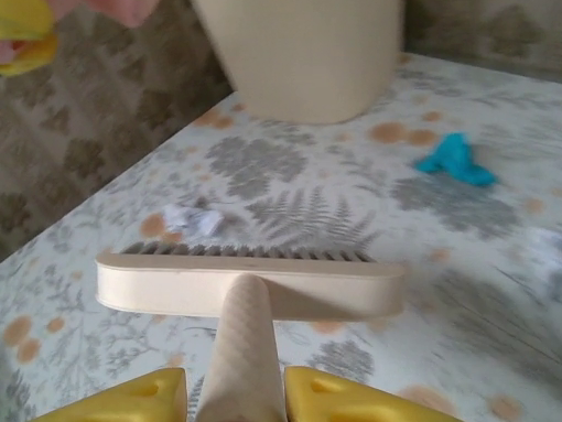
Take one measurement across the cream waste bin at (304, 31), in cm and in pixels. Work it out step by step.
Real size ≈ 24.4 cm
Opposite edges: (212, 41), (400, 41)
Size in the image = 400 - 212 = 188 px
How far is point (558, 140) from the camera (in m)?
0.423
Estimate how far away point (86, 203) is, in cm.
63.0
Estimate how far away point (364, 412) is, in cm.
7.1
